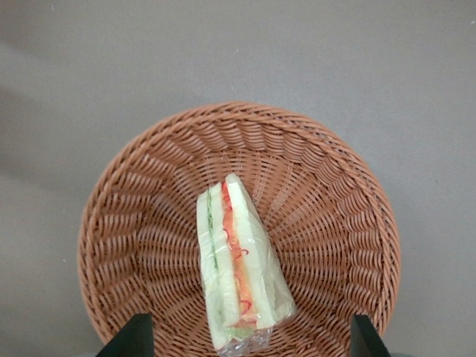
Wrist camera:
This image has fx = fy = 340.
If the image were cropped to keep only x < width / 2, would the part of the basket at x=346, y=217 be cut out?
Yes
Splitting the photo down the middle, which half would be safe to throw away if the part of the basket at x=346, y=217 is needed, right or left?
Left
